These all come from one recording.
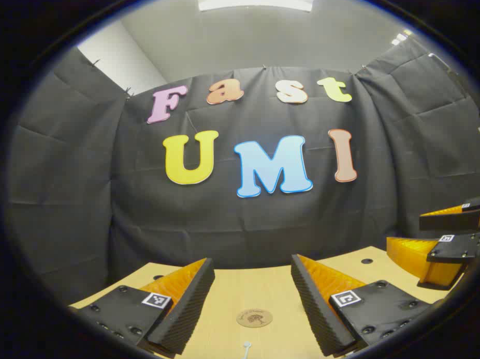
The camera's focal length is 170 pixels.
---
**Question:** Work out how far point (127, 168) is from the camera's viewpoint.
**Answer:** 99.8 cm

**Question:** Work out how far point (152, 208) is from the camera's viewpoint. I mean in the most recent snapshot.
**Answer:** 92.0 cm

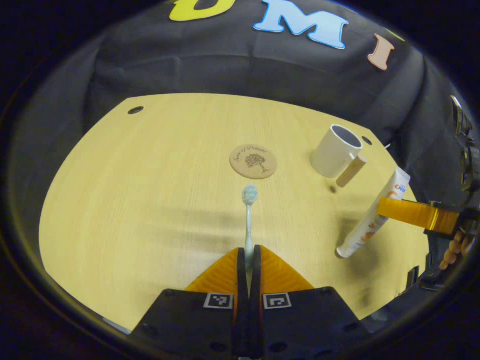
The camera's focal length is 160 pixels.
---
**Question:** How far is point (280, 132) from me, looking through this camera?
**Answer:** 43.6 cm

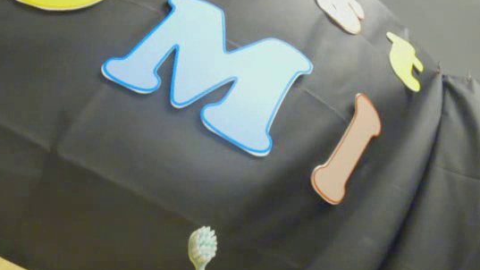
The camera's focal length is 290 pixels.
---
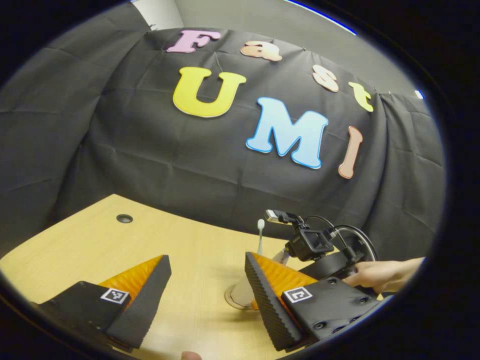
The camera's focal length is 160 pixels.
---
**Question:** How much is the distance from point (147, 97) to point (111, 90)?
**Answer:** 30.9 cm

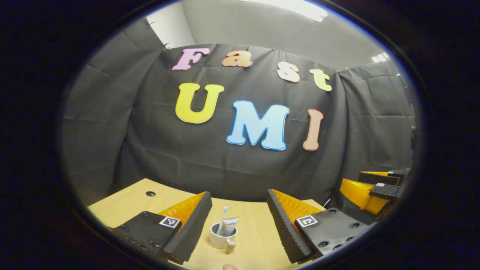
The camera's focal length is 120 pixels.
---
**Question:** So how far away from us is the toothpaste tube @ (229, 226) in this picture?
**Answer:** 25.5 cm

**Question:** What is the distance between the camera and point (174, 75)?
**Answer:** 81.3 cm

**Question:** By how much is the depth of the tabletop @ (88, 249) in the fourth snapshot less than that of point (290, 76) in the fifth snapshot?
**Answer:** 64.6 cm

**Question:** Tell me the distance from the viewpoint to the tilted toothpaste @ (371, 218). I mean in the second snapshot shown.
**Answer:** 16.3 cm

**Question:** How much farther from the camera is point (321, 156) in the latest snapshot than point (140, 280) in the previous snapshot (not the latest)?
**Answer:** 73.3 cm

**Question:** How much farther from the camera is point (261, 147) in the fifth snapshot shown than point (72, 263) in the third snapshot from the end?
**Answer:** 34.7 cm

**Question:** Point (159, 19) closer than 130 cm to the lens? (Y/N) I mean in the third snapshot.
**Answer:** Y

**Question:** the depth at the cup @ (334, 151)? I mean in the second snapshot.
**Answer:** 28.8 cm

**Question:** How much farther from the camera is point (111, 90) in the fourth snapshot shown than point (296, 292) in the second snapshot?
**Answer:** 54.2 cm

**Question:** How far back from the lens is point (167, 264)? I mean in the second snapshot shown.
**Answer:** 19.6 cm

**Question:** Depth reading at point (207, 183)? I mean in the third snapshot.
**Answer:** 59.1 cm

